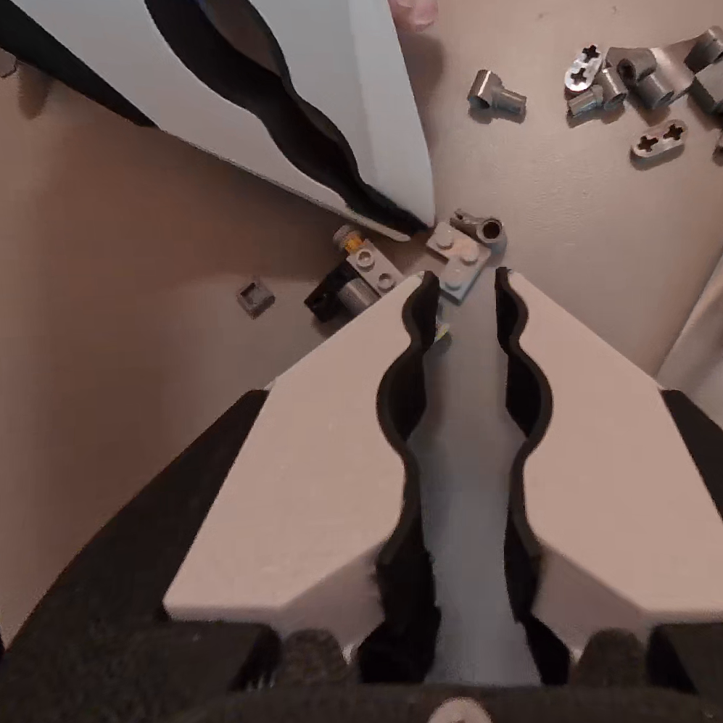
<question>how far is pixel 679,708 from pixel 622,377 in real life</question>
<answer>5.3 cm</answer>
<question>Tell me the distance from the viewpoint to pixel 679,708.</question>
<answer>4.8 cm</answer>
<question>Distance of pixel 254,277 from the lens?</question>
<answer>17.6 cm</answer>
<question>What depth would a depth sensor at the camera report for pixel 135,177?</question>
<answer>19.1 cm</answer>
<question>Please identify which of pixel 622,377 and pixel 528,656 is nearest the camera.</question>
<answer>pixel 622,377</answer>
<question>Farther one, pixel 710,115 or pixel 419,309?</question>
<answer>pixel 710,115</answer>
